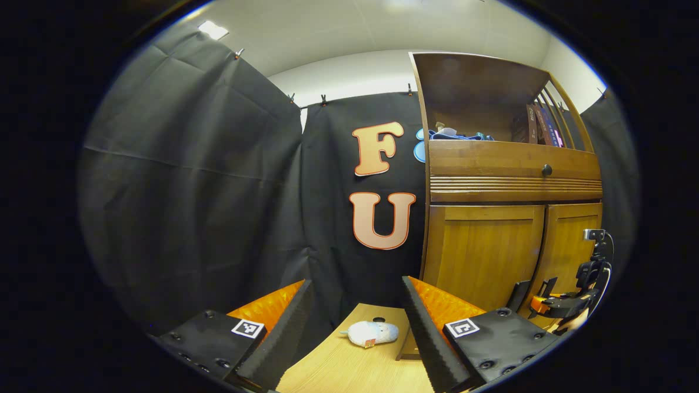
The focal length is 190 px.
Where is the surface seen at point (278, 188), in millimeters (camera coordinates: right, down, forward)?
(-347, -44, 874)

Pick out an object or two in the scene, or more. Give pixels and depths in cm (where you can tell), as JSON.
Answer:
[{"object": "shoe cabinet", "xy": [511, 175], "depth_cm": 26.8}, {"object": "worktop", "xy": [345, 369]}]

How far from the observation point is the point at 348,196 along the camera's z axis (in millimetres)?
939

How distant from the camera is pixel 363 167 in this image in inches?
36.02

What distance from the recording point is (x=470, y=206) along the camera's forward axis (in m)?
0.301

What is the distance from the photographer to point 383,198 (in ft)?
2.827

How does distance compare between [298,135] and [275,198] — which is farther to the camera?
[298,135]

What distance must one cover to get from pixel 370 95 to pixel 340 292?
51.88 inches

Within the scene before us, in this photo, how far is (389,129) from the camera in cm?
87.5

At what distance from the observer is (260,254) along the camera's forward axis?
721 millimetres

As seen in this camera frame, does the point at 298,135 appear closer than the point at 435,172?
No

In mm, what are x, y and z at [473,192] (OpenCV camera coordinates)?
(235, -9, 300)

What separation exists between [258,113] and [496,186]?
934 mm

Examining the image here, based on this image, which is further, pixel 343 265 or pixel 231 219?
pixel 343 265

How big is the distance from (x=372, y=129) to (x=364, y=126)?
0.056 metres

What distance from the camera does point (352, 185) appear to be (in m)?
0.932

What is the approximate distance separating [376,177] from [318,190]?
1.043 feet

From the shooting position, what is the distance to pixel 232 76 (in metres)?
0.507
